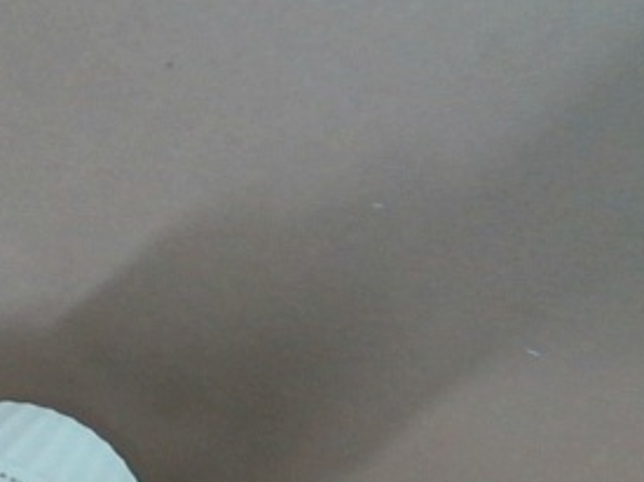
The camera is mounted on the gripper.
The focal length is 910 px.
the spot at pixel (546, 310) depth value (cm) ... 24.8
spatial distance the spot at pixel (478, 441) to the spot at pixel (481, 457) (cm) ... 0.5
the spot at pixel (481, 457) camera distance (cm) ... 25.2
